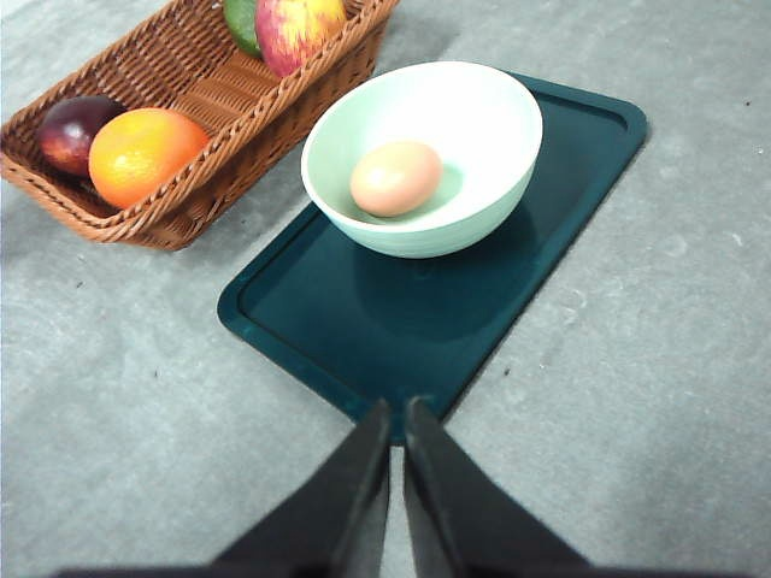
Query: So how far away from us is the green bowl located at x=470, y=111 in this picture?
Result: 0.34 meters
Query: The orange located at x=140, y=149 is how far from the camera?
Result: 0.34 meters
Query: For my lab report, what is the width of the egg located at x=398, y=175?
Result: 0.06 meters
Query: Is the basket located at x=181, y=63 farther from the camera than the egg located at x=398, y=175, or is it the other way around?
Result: The basket
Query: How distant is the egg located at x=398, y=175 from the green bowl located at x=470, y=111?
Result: 0.07 meters
